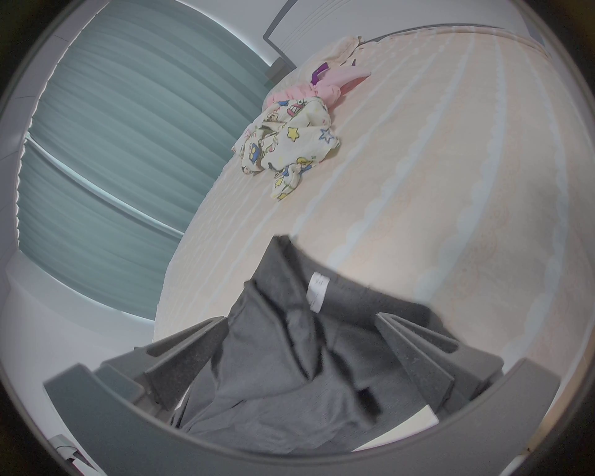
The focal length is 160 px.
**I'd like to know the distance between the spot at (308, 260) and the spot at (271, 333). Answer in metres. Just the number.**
0.08

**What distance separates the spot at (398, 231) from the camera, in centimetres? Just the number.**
12

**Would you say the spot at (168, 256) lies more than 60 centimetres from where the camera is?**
Yes

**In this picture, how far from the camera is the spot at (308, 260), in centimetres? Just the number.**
17

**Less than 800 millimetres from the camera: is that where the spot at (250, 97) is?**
No

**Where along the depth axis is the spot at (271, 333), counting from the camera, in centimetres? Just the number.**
15

